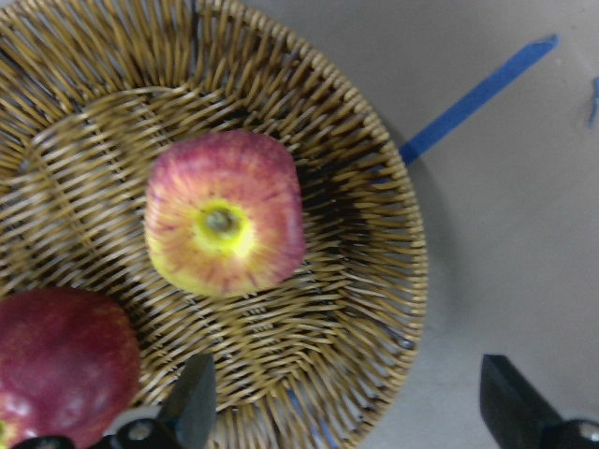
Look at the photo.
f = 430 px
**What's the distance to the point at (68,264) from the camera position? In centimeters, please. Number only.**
22.4

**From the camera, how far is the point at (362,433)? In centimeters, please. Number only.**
20.6

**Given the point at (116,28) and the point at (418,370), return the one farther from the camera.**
point at (418,370)

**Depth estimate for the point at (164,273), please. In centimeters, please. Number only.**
16.5

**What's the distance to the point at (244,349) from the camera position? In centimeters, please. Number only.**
23.3

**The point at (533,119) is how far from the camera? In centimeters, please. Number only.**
21.9

